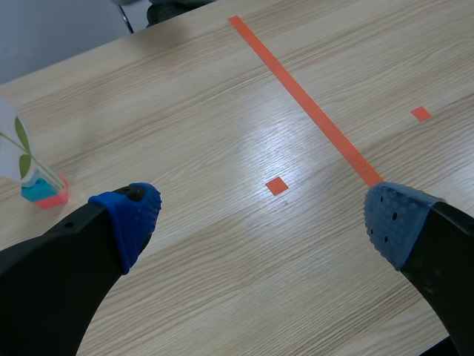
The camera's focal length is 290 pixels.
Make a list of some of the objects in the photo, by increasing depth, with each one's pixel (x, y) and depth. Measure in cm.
1. blue block: [41, 190]; 32.8 cm
2. orange tape square: [277, 185]; 34.7 cm
3. pink block: [61, 197]; 35.6 cm
4. orange tape strip: [348, 150]; 36.0 cm
5. orange tape square: [422, 114]; 37.4 cm

